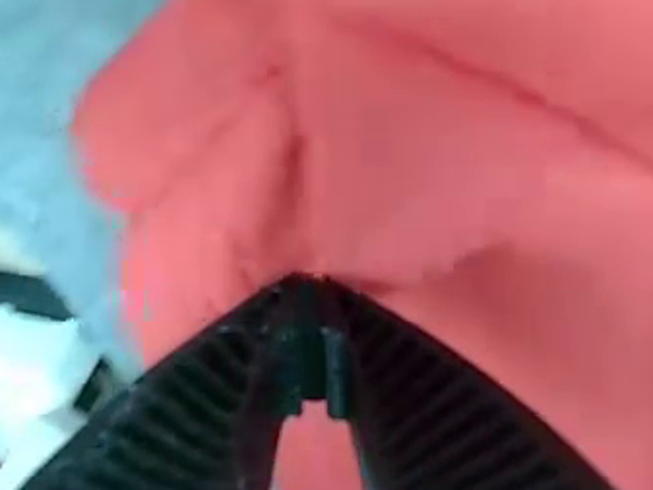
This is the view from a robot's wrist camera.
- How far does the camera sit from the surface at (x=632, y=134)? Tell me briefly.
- Close to 4.7 inches.
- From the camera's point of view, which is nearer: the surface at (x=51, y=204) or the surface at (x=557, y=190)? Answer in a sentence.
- The closer one is the surface at (x=557, y=190).
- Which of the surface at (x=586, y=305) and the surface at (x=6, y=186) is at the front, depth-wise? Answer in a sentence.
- The surface at (x=586, y=305) is closest.
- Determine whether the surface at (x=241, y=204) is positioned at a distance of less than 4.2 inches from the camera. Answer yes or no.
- No
